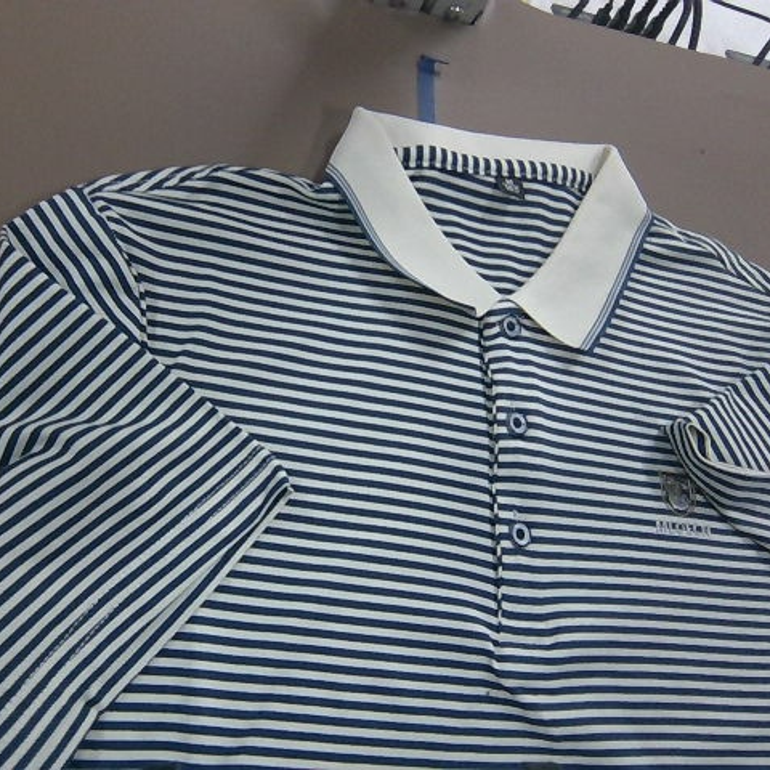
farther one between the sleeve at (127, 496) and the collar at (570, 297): collar
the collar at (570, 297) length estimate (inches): 7.1
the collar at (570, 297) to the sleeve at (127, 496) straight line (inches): 10.0
